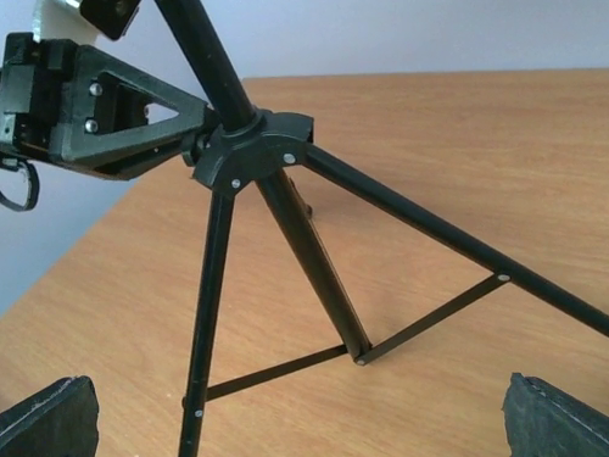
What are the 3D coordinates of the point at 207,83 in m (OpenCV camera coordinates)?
(-0.047, -0.071, 0.233)

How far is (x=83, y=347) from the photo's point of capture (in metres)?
0.567

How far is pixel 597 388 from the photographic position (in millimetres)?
341

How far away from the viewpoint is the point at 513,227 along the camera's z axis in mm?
466

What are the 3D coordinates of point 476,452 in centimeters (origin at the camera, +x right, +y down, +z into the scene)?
(12.3, 16.0, 33.9)

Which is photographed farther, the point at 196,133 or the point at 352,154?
the point at 352,154

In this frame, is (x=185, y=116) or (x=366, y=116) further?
(x=366, y=116)

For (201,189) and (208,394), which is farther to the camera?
(201,189)

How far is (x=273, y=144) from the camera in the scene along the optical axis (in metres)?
0.247

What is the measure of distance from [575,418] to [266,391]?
1.284 ft

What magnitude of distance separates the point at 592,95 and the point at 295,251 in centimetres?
44.7

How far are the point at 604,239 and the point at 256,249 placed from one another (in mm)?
359

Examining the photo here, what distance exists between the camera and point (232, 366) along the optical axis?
0.471m

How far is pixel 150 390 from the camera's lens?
48.5 centimetres

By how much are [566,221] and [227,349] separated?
35.2 cm

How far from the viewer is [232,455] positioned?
0.404 metres

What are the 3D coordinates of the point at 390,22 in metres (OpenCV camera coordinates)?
(0.123, -0.296, 0.691)

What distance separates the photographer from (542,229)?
45.2cm

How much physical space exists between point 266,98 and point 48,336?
0.520 metres

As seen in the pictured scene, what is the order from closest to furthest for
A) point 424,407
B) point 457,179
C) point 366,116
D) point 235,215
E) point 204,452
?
point 424,407 → point 204,452 → point 457,179 → point 235,215 → point 366,116

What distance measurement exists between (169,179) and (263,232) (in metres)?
0.261

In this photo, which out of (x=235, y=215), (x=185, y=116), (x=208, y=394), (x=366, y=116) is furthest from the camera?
(x=366, y=116)

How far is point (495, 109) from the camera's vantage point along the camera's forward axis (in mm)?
601
